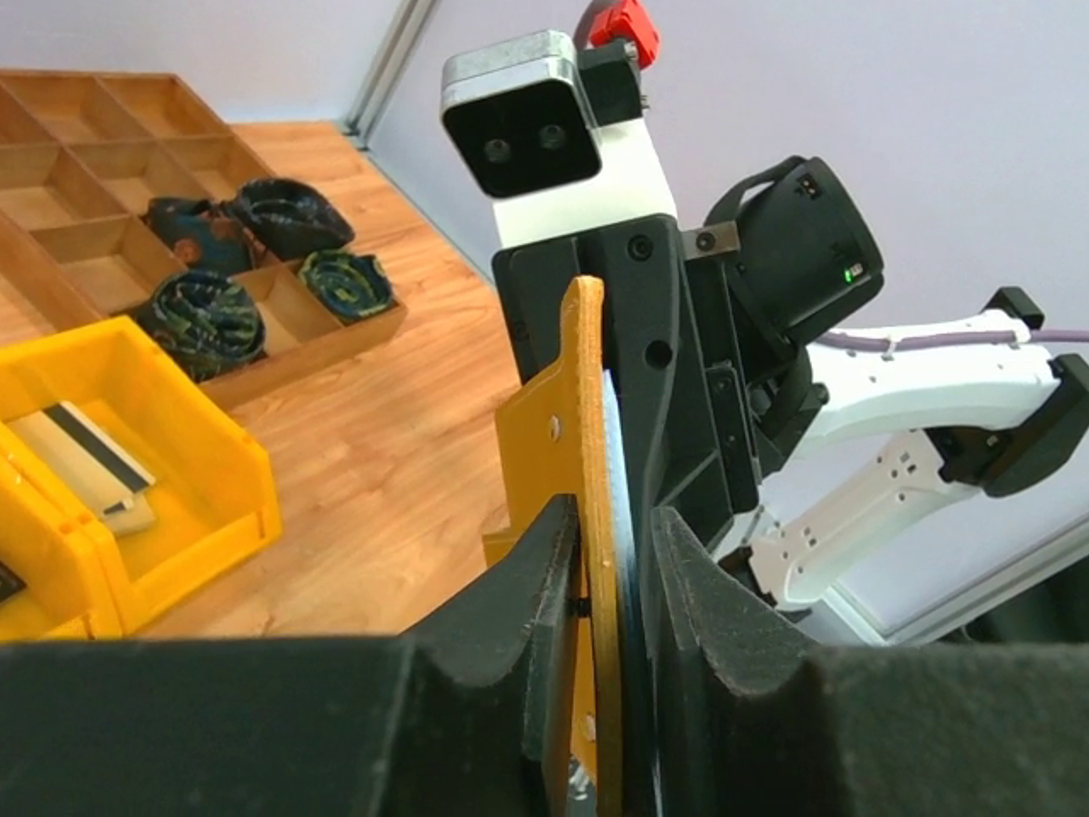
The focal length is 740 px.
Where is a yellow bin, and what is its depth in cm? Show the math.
Location: (101, 366)
Endpoints: (38, 339), (218, 572)
Apparent size = √((218 − 38)² + (572 − 339)²) = 294 px
Physical size ≈ 18.5 cm
Distance = focal length × physical size / apparent size = 740 × 18.5 / 294 = 46.6 cm
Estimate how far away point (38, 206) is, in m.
0.600
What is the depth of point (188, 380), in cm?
50.1
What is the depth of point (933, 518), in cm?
91.1
